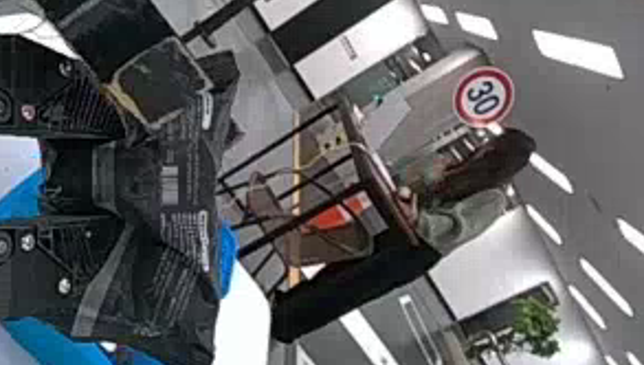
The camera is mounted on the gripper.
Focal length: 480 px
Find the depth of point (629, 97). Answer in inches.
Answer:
148.5in
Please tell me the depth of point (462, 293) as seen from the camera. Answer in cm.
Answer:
715.1cm
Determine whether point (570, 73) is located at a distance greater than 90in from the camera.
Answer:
Yes
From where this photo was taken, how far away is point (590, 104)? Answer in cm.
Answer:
434.4cm
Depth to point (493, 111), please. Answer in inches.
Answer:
146.4in
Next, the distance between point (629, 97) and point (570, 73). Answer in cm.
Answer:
68.1cm
